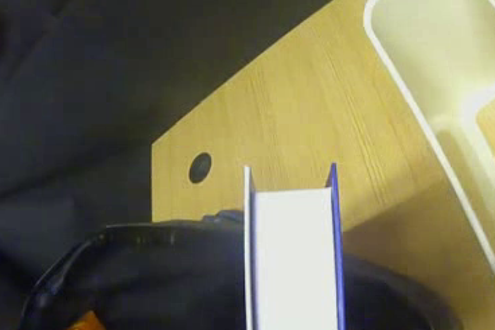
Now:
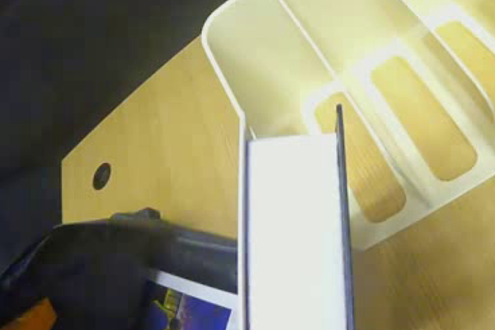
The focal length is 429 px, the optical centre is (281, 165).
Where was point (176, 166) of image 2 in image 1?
[293, 160]
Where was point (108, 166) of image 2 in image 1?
[208, 157]
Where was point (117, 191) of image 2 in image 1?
[218, 186]
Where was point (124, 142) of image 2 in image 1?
[228, 133]
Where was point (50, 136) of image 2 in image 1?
[140, 120]
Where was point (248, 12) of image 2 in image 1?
out of view
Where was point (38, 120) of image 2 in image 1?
[128, 104]
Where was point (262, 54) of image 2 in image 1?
[427, 38]
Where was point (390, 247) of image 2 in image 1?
out of view
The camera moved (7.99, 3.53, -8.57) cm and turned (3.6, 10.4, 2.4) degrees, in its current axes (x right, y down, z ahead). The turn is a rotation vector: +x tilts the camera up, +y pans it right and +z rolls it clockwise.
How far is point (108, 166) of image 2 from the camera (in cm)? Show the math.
Match in image 1: (208, 157)
Lens distortion: too large to triangulate
Estimated depth ≈ 73.9 cm
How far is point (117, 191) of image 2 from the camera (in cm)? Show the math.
Match in image 1: (218, 186)
Lens distortion: too large to triangulate
Estimated depth ≈ 69.2 cm
